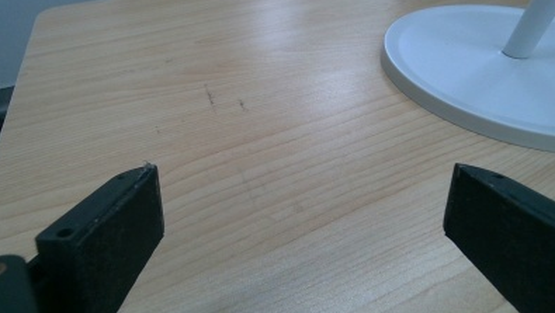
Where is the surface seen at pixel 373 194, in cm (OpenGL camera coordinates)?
(5.2, -2.1, -16.8)

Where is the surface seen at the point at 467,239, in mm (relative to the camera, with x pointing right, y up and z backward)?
(53, -23, -86)

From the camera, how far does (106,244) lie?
0.204 feet

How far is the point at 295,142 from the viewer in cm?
19.8

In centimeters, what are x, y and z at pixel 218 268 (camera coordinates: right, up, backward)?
(-2.7, -5.2, -13.9)

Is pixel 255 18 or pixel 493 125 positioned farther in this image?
pixel 255 18

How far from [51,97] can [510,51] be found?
1.208ft

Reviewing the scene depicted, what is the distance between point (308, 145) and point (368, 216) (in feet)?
0.197

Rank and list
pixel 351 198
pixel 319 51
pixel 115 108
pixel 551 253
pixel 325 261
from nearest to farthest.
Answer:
pixel 551 253
pixel 325 261
pixel 351 198
pixel 115 108
pixel 319 51

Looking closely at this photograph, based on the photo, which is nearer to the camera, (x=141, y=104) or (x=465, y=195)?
(x=465, y=195)

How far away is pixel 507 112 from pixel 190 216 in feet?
0.677

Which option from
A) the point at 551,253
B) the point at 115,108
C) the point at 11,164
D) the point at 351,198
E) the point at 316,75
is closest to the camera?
the point at 551,253

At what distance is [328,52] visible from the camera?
27.9 centimetres

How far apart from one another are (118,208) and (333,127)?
162 millimetres

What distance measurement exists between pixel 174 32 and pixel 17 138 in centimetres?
17.8

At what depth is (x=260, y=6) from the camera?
14.25 inches

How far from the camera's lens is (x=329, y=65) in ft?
0.865

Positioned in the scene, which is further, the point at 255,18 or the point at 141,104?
the point at 255,18

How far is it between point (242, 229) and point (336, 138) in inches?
3.45

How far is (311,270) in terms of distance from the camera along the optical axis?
0.139 meters

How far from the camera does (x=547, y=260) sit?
0.207 ft

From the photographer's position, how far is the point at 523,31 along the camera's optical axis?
0.234 meters

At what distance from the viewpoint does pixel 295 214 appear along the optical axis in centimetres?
16.0
